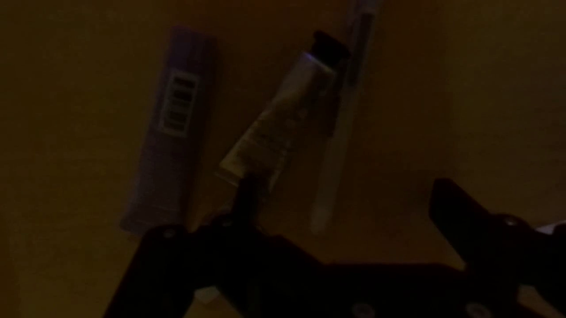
[INFO] pixel (495,115) ↔ pixel (388,212) distance (inches): 3
[INFO] pixel (522,34) distance from viewpoint (inches): 6
[INFO] depth reading for pixel (495,115) (inches): 6
[INFO] lens-to-pixel (51,209) distance (inches): 6
